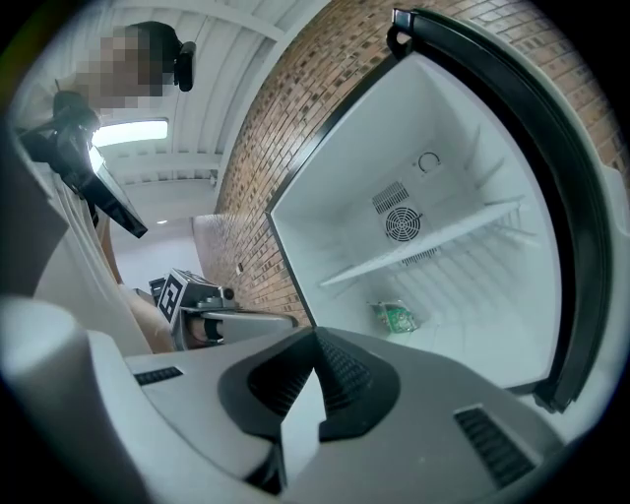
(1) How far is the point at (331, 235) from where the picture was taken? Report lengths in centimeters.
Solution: 40.9 cm
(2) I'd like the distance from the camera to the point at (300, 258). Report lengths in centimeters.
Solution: 33.2 cm
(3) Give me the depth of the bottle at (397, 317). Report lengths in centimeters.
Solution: 31.1 cm
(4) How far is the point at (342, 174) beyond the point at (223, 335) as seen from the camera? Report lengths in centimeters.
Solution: 13.9 cm
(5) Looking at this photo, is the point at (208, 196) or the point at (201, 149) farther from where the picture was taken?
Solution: the point at (208, 196)
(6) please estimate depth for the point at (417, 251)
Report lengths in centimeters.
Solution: 17.1 cm
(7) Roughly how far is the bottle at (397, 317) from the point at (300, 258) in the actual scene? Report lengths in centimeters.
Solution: 27.0 cm
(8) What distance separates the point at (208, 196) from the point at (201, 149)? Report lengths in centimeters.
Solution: 70.9 cm
